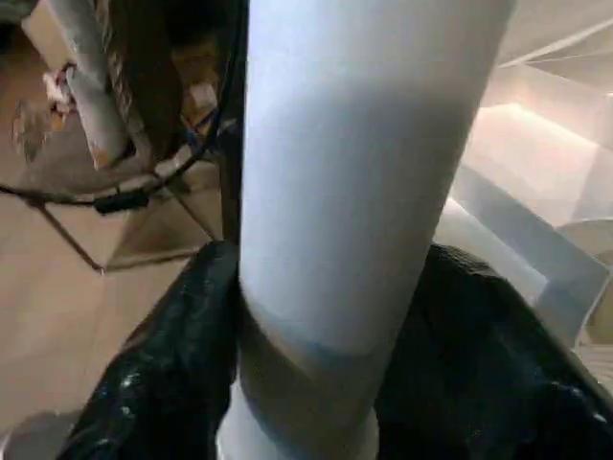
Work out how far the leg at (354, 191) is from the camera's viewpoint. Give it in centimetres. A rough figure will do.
5 centimetres
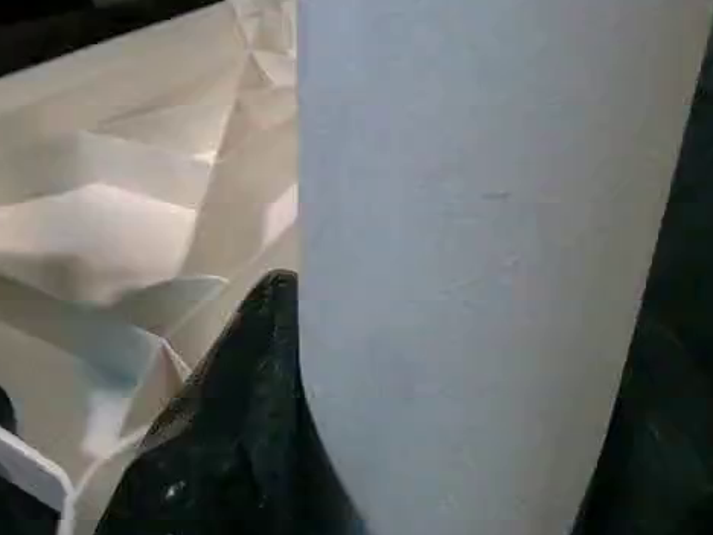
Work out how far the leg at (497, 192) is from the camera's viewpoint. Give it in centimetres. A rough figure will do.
5 centimetres
